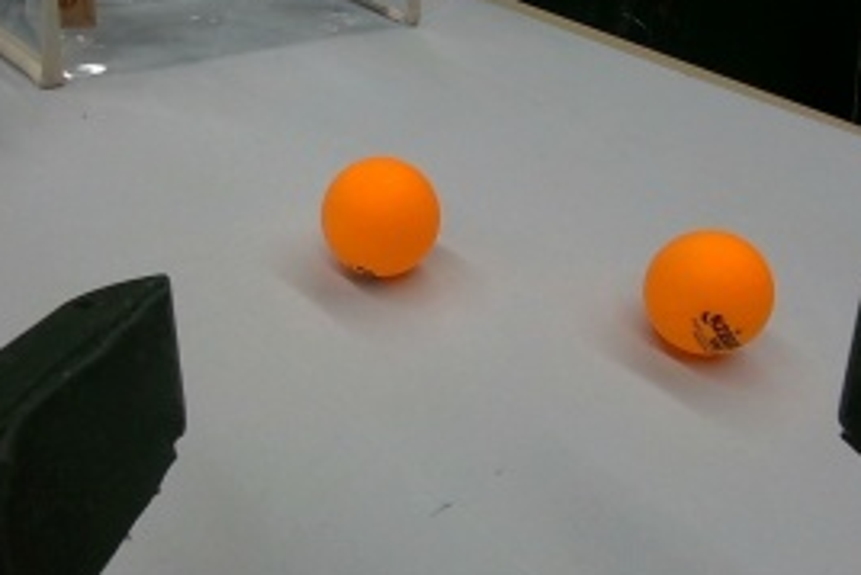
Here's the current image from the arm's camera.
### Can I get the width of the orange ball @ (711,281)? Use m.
0.038 metres.

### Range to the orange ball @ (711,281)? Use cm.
20.8 centimetres.

